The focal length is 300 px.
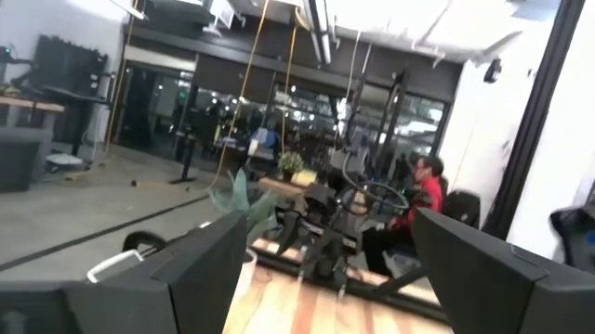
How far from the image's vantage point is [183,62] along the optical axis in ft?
15.872

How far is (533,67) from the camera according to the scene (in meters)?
3.737

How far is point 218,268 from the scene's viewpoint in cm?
8.0

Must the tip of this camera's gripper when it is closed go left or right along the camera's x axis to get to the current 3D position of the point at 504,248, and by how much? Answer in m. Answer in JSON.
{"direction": "right", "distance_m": 0.039}

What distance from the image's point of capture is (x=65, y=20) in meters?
3.998

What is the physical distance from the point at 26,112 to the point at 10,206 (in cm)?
111.3

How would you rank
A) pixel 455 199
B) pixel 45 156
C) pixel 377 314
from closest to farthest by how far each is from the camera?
pixel 377 314 → pixel 455 199 → pixel 45 156

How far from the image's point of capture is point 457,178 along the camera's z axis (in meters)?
4.245

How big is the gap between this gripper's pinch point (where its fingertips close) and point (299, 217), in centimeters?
48.7

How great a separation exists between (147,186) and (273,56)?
2807 mm

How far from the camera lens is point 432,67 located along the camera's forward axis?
4.640 metres

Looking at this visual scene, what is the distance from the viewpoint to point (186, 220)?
11.804ft

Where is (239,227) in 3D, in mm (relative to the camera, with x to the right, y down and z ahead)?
(-19, 18, 95)

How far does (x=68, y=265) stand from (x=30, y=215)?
101.9 cm

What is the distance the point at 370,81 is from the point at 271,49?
1621mm

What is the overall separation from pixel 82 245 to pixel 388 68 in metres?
4.429

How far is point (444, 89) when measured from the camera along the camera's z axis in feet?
15.211

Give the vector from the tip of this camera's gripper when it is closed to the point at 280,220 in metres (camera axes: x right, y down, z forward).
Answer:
(-0.052, 0.085, 0.511)

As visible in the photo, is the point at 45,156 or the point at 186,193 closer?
the point at 45,156

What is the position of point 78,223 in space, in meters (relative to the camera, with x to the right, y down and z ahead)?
(-2.106, 0.505, 2.828)

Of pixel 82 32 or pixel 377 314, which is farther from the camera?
pixel 82 32

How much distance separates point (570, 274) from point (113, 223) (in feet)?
11.750

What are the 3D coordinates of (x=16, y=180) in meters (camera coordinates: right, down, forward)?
(-2.936, 0.108, 3.080)

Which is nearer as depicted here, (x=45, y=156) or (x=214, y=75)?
(x=45, y=156)

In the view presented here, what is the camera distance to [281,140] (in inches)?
186.69

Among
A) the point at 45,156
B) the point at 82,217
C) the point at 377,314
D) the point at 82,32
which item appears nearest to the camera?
the point at 377,314

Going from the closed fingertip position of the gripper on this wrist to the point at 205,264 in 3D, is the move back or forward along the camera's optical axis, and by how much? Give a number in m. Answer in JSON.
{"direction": "back", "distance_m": 0.038}
